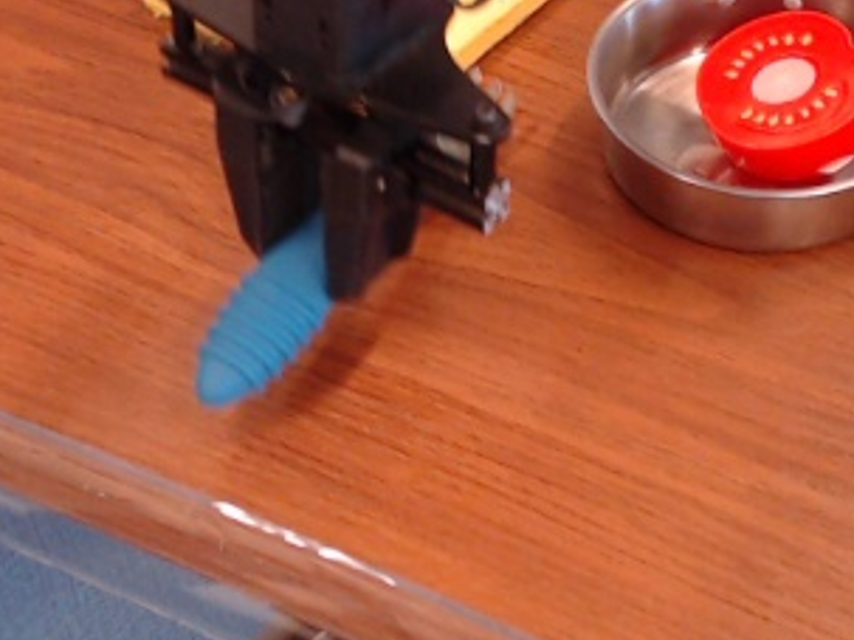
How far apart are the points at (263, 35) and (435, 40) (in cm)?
4.0
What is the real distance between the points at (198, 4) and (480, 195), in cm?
8.5
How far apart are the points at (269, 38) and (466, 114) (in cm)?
5.1
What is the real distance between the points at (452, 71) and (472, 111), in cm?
1.6
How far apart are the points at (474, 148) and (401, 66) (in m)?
0.03
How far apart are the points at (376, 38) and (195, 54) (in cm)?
5.9
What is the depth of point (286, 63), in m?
0.40
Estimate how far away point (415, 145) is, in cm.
40.4
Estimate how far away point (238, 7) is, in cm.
41.3
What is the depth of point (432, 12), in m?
0.41
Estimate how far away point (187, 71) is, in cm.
43.4
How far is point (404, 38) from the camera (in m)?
0.40
